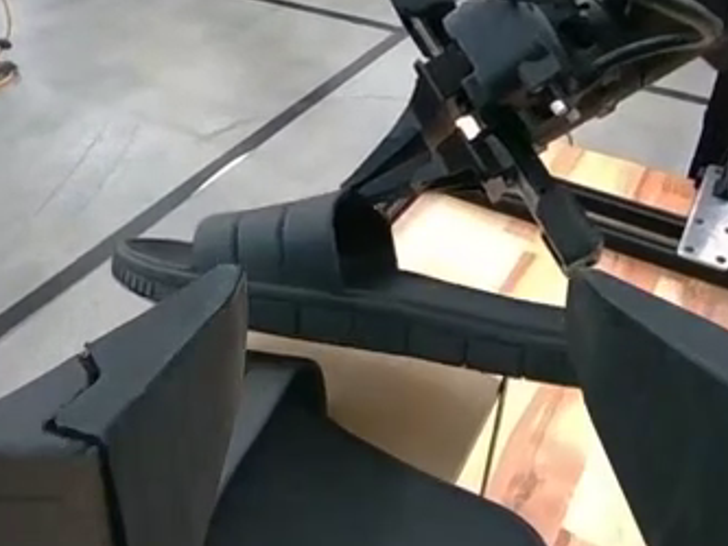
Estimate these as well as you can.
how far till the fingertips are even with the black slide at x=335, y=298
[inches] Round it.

9

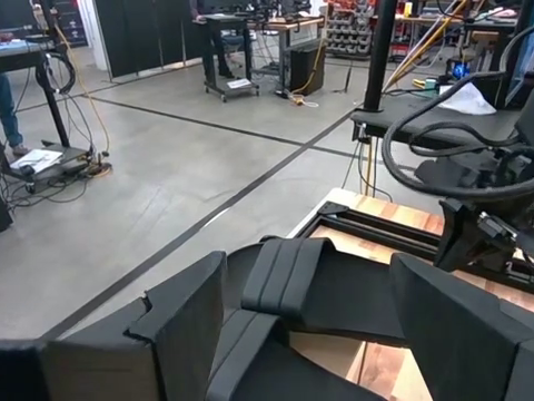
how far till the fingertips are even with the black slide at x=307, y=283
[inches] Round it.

9

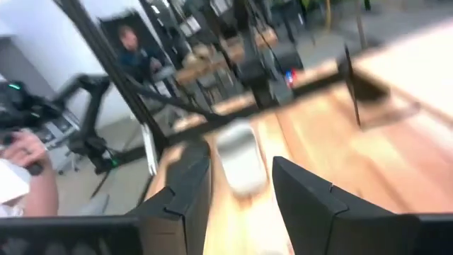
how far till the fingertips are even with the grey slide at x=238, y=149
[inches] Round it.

16

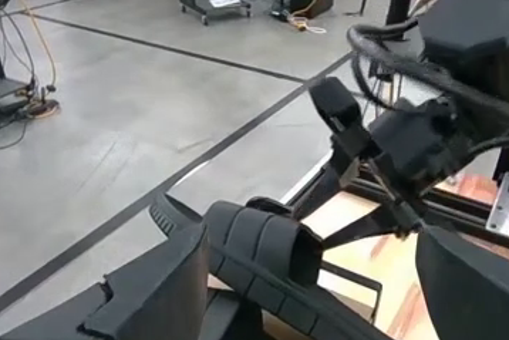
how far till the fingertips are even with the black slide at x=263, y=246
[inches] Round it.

9

